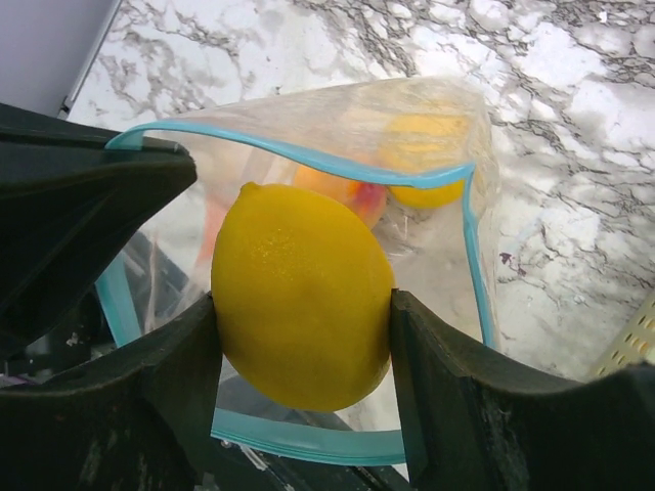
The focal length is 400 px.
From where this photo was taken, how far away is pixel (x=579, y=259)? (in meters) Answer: 0.308 metres
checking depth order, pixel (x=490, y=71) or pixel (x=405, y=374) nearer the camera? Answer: Pixel (x=405, y=374)
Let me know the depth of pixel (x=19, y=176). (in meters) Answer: 0.092 metres
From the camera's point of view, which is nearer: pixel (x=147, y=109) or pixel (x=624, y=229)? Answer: Pixel (x=624, y=229)
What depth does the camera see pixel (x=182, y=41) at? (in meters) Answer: 0.440 metres
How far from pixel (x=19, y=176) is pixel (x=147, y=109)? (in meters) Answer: 0.416 metres
